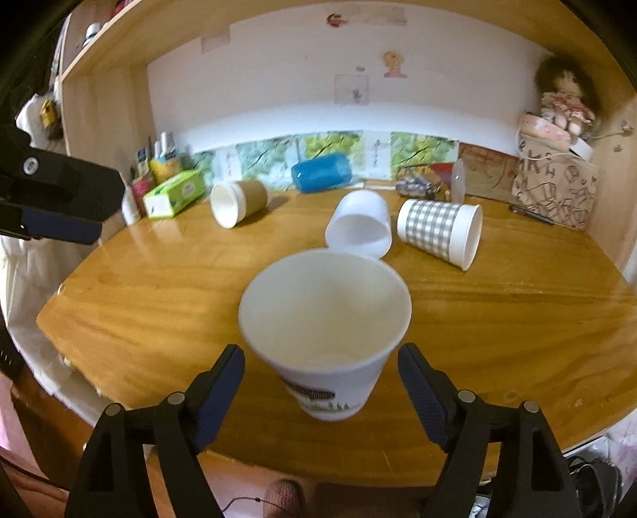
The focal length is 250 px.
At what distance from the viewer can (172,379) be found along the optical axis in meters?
0.157

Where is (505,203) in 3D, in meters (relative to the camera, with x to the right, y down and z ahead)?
(0.376, -0.159, 0.384)

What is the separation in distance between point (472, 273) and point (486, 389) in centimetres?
13.6

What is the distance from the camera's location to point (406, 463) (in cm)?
10.7

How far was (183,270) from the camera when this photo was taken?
0.272 m

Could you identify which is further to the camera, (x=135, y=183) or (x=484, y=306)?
(x=135, y=183)

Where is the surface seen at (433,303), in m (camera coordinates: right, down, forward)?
(0.098, 0.020, 0.202)

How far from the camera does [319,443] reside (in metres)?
0.123

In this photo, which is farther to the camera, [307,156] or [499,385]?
[307,156]

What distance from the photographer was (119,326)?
20.2 cm

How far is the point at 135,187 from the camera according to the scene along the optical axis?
42.8 cm

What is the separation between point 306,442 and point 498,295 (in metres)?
0.218

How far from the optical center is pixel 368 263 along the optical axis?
11.7cm

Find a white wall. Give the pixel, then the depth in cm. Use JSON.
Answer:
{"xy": [279, 87], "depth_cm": 40.3}

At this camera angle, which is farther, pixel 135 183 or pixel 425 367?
pixel 135 183

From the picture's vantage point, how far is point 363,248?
9.62 inches

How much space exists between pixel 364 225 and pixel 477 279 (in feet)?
0.434

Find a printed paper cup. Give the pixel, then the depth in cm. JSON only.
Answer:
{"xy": [325, 331], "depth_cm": 13.1}

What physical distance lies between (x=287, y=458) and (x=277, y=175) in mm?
560
